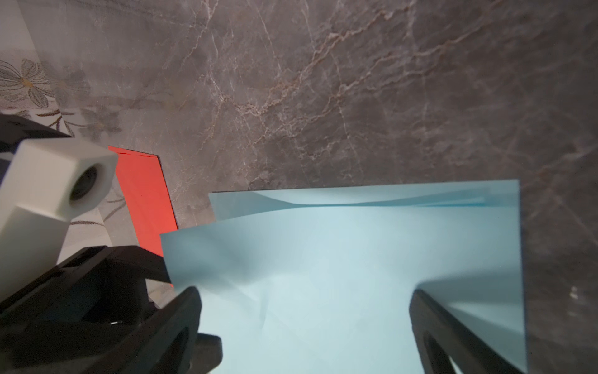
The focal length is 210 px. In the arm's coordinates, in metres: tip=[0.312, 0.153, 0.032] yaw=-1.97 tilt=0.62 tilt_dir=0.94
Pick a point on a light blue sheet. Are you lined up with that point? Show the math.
Light blue sheet: pixel (306, 278)
Going straight down, the gripper lands at: (331, 266)
Gap right in the picture ≈ -0.016 m
Gap up in the picture ≈ -0.014 m
Picture right, in the arm's axes = (cos(yaw), sin(yaw)) = (cos(-1.97), sin(-1.97)) = (-0.389, -0.921)
Picture up, in the arm's axes = (-sin(yaw), cos(yaw)) = (0.921, -0.389)
Move = gap right · picture right + gap up · picture up = -0.016 · (-0.389, -0.921) + (-0.014) · (0.921, -0.389) = (-0.007, 0.020) m
New position = tip + move = (0.312, 0.153) + (-0.007, 0.020) = (0.305, 0.173) m
Length of the move = √((-0.007)² + 0.020²) = 0.021 m
Lined up (within 0.02 m)? 0.021 ≥ 0.02, so no
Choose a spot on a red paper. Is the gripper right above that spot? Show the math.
Red paper: pixel (140, 175)
Going straight down, the gripper lands at: (331, 266)
Gap right in the picture ≈ -0.279 m
Gap up in the picture ≈ -0.004 m
Picture right, in the arm's axes = (cos(yaw), sin(yaw)) = (cos(-1.97), sin(-1.97)) = (-0.389, -0.921)
Picture up, in the arm's axes = (-sin(yaw), cos(yaw)) = (0.921, -0.389)
Move = gap right · picture right + gap up · picture up = -0.279 · (-0.389, -0.921) + (-0.004) · (0.921, -0.389) = (0.105, 0.259) m
New position = tip + move = (0.312, 0.153) + (0.105, 0.259) = (0.417, 0.412) m
Length of the move = √(0.105² + 0.259²) = 0.279 m
Lined up (within 0.02 m)? 0.279 ≥ 0.02, so no
